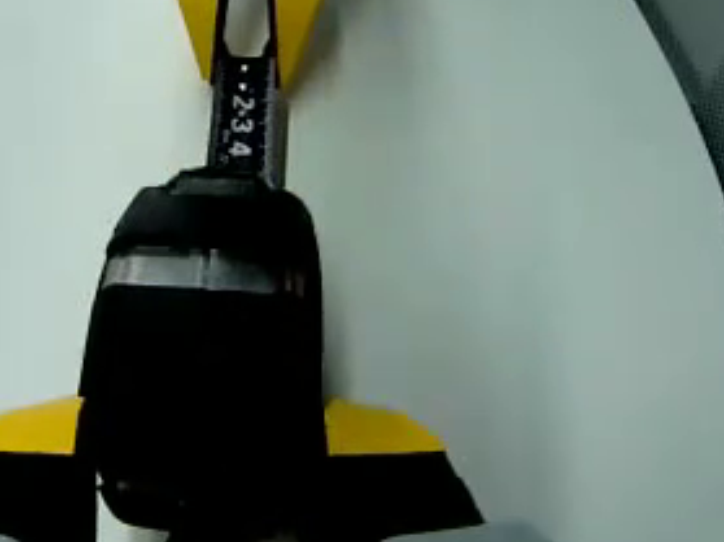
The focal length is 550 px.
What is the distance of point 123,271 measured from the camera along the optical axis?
0.092 m

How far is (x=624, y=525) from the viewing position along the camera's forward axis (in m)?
0.181

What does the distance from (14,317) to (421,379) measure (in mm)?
140

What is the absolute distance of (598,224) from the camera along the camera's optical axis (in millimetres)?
233

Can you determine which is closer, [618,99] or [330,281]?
[330,281]

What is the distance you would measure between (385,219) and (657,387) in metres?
0.141

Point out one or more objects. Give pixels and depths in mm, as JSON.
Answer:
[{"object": "tape measure", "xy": [203, 353], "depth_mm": 90}]

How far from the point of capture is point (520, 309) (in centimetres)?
20.7

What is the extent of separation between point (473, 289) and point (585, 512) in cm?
9.9

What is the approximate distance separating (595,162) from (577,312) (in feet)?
0.263

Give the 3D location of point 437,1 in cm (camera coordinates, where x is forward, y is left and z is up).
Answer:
(27.4, -4.7, 14.3)

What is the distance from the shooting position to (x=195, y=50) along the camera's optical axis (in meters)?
0.193

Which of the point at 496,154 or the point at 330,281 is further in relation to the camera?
the point at 496,154

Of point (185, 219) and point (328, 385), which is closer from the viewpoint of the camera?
point (185, 219)

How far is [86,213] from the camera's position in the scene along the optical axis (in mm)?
181

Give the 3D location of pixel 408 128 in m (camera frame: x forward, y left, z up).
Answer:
(0.230, -0.021, 0.060)

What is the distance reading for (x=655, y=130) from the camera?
27.0 centimetres

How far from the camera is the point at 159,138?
0.200 metres
